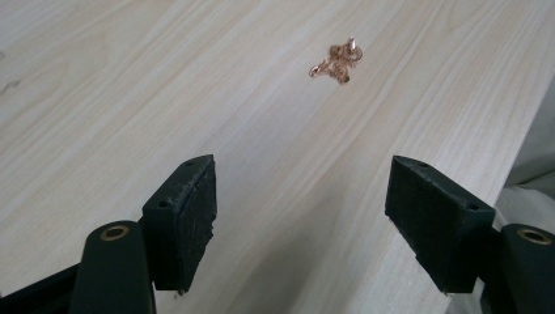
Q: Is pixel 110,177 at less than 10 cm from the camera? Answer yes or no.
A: no
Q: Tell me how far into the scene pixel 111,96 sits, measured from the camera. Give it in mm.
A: 168 mm
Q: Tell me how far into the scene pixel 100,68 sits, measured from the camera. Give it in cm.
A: 17.5 cm
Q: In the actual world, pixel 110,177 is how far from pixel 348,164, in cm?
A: 12.7 cm
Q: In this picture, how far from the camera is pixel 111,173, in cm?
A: 15.0 cm
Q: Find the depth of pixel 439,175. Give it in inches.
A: 3.3 in
